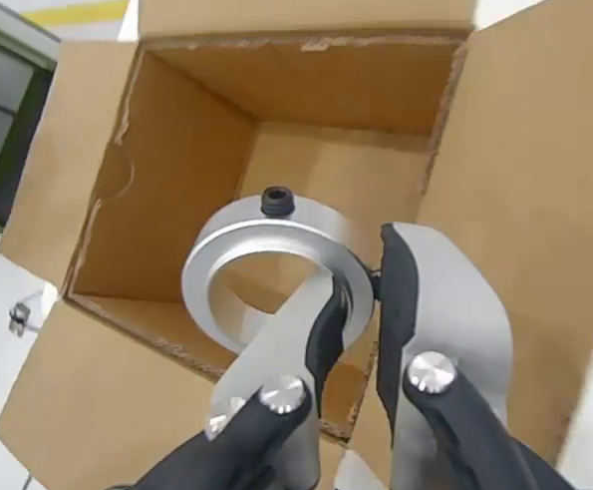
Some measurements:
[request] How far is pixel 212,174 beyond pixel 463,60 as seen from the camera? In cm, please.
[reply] around 27.3 cm
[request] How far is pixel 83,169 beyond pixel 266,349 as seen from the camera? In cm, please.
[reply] around 34.2 cm
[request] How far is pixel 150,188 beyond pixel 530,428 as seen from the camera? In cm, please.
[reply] around 32.4 cm
